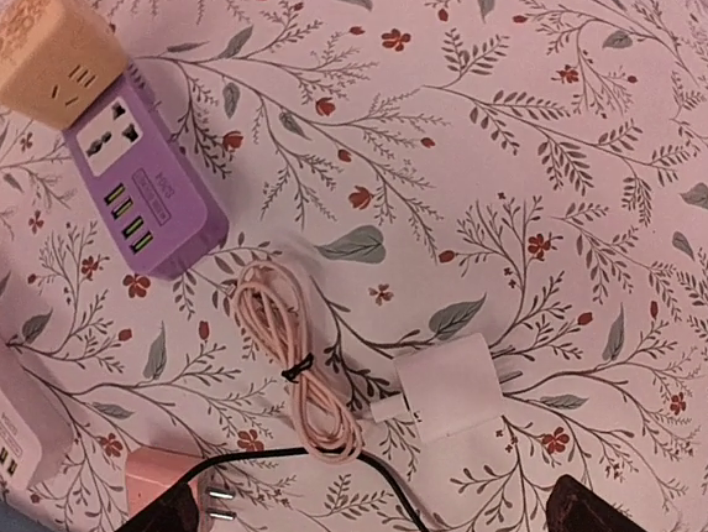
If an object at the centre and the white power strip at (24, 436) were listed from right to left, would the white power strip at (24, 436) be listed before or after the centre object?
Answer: After.
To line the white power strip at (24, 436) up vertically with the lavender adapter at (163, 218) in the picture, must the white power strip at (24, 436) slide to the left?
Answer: No.
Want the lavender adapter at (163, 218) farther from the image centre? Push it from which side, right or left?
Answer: Right.
